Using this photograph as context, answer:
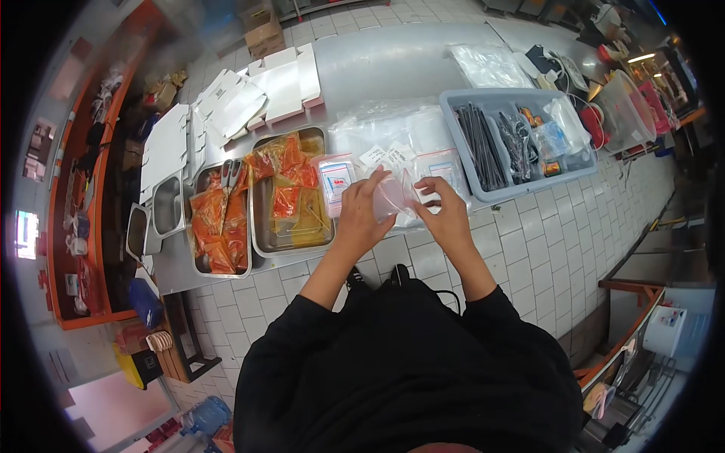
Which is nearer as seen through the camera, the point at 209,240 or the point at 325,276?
the point at 325,276

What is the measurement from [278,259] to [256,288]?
1.058 meters

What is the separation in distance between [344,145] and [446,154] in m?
0.244

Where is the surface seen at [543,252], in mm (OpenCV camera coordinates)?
(1258, 218, 1312)

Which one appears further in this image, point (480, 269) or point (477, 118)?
point (477, 118)

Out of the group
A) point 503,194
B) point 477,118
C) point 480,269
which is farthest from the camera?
point 477,118

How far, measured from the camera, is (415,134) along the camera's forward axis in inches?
21.74

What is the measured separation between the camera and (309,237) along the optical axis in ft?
1.790

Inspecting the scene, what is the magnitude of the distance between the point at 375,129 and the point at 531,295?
153.1 cm

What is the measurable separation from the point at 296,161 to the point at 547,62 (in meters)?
0.978

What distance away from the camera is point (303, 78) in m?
0.597

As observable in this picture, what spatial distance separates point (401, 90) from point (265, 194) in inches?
18.12

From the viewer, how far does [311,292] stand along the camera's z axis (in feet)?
1.215

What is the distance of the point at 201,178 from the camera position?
1.789ft

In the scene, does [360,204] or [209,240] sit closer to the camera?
[360,204]

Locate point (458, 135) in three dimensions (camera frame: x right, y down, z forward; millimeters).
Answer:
(204, -195, 471)

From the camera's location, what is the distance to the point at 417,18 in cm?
155.8

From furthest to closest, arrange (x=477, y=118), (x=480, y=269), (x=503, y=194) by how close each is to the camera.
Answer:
(x=477, y=118)
(x=503, y=194)
(x=480, y=269)

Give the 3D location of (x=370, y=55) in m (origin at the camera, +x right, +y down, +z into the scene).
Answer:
(0.008, -0.526, 0.601)

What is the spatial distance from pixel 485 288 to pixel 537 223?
143.9 cm

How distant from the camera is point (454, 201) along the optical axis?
1.113ft

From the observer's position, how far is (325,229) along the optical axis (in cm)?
54.9

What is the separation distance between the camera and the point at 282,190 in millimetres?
557
